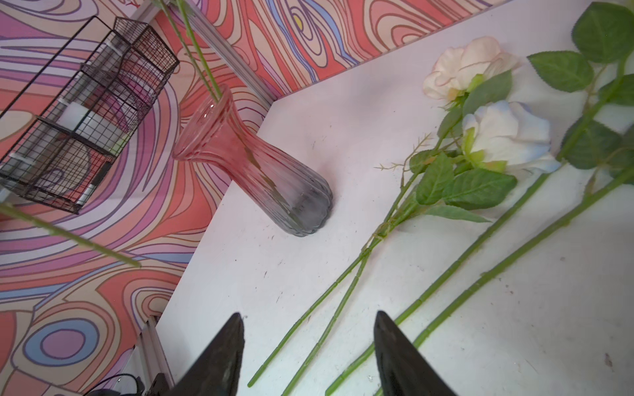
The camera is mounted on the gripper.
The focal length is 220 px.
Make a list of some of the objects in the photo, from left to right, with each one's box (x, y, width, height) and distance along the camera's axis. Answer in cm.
black wire basket: [0, 16, 179, 198]; 47.3 cm
pink glass vase: [172, 86, 161, 151]; 30.7 cm
white artificial rose: [423, 36, 96, 65]; 27.0 cm
white artificial rose: [463, 101, 97, 72]; 19.6 cm

